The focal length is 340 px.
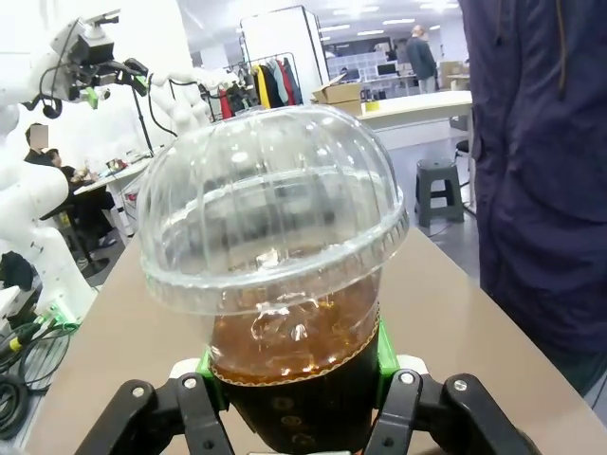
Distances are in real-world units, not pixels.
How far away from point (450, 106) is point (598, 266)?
6.000ft

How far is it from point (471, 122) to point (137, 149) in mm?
2423

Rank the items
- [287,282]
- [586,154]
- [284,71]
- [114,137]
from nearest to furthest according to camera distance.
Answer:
[287,282] < [586,154] < [114,137] < [284,71]

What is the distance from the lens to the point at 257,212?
85 millimetres

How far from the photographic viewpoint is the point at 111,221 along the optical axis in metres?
3.04

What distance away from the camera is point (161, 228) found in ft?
0.29

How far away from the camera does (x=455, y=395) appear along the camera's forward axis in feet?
0.28

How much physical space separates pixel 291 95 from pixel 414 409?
4.29m

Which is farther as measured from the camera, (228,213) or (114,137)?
(114,137)

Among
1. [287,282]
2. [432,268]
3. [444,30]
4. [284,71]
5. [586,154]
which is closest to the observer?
[287,282]

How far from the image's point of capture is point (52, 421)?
298 mm

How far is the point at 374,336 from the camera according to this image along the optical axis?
10.3 centimetres

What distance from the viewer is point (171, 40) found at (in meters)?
3.36

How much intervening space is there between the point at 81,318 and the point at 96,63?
0.61 metres

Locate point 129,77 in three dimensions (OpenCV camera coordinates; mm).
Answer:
(-296, -271, 485)

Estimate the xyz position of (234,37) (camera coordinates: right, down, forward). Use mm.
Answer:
(-1065, -3060, 4577)

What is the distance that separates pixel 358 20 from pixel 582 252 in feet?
18.64

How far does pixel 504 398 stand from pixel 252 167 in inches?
11.45

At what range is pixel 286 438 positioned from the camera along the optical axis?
109mm

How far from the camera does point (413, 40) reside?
15.870 feet

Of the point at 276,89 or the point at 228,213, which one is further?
the point at 276,89

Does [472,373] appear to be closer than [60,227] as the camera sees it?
Yes

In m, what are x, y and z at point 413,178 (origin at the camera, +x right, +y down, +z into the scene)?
(1.071, -0.578, 3.246)
